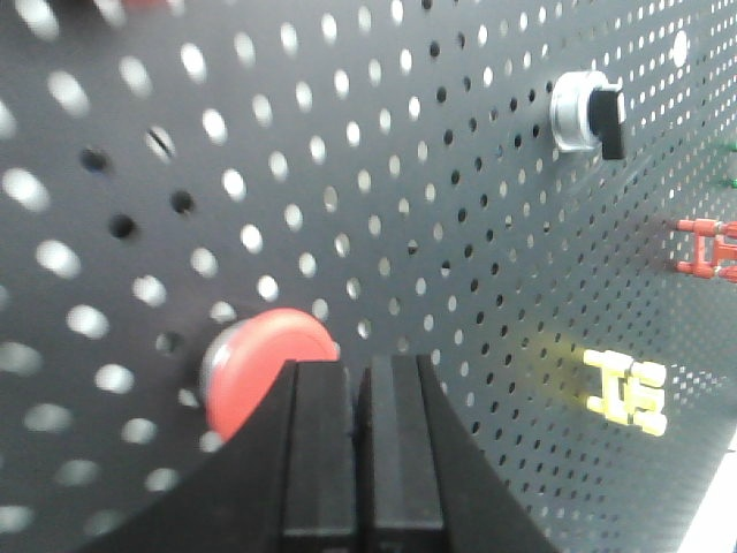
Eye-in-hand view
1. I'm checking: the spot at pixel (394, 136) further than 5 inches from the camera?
yep
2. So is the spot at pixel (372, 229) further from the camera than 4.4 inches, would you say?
yep
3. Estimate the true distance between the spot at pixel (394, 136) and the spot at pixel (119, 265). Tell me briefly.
Roughly 3.9 inches.
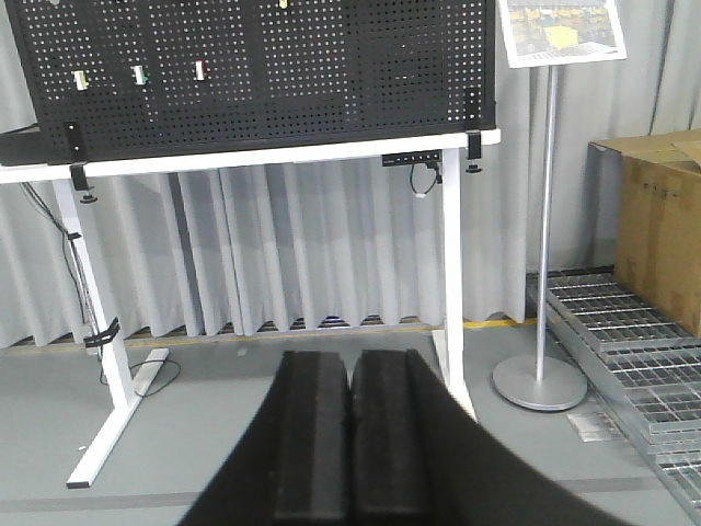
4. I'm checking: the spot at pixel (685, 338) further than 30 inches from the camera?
yep
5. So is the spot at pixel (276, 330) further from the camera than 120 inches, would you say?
nope
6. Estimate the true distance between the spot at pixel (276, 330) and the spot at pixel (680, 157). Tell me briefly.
Roughly 58.4 inches.
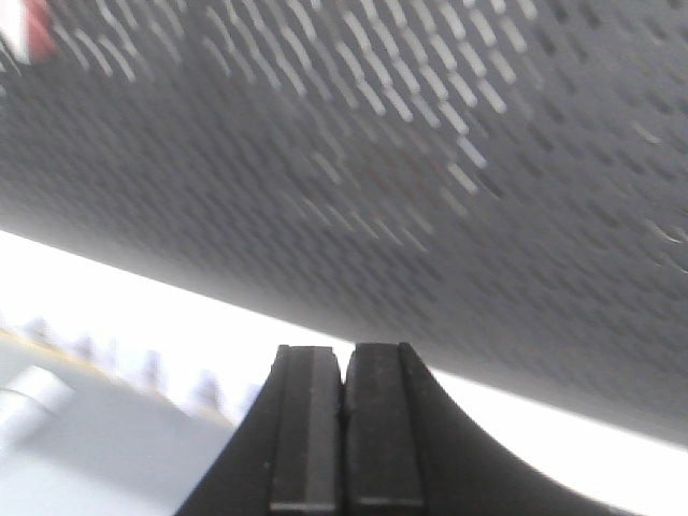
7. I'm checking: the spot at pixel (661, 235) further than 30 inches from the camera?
nope
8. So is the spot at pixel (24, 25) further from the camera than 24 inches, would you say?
nope
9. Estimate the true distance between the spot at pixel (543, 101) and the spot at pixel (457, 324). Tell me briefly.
Roughly 5.9 inches.
